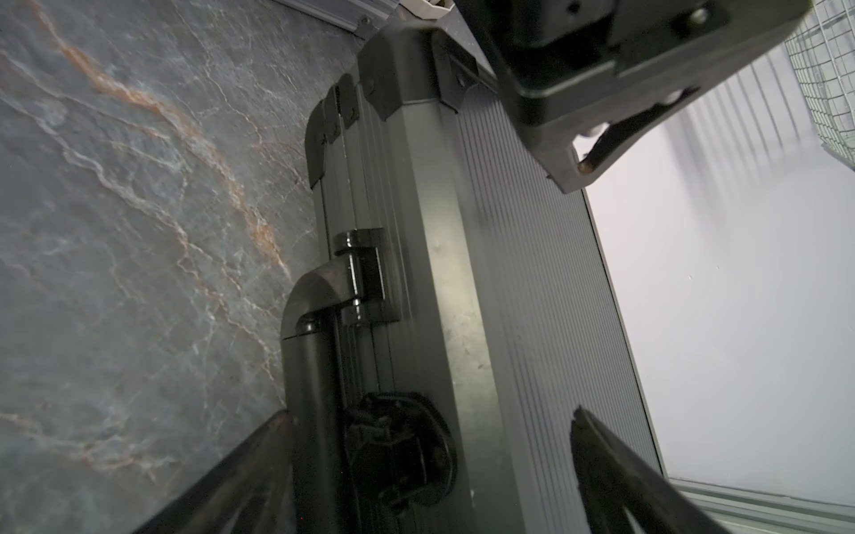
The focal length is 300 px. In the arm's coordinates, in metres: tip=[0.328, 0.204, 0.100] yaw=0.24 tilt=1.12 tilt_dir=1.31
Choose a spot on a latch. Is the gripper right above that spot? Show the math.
Latch: at (398, 452)
Going straight down, the gripper lands at: (422, 431)
Error right in the picture ≈ -0.001 m
Error up in the picture ≈ -0.006 m
Picture right, in the arm's axes = (cos(yaw), sin(yaw)) = (cos(0.24), sin(0.24)) = (0.971, 0.238)
Picture up, in the arm's axes = (-sin(yaw), cos(yaw)) = (-0.238, 0.971)
Move = error right * picture right + error up * picture up = -0.001 * (0.971, 0.238) + (-0.006) * (-0.238, 0.971) = (0.000, -0.006) m
Target = tip + move = (0.328, 0.204) + (0.000, -0.006) = (0.328, 0.198) m
Distance to move = sqrt(0.000^2 + (-0.006)^2) = 0.006 m
Lined up (within 0.02 m)? 0.006 < 0.02, so yes
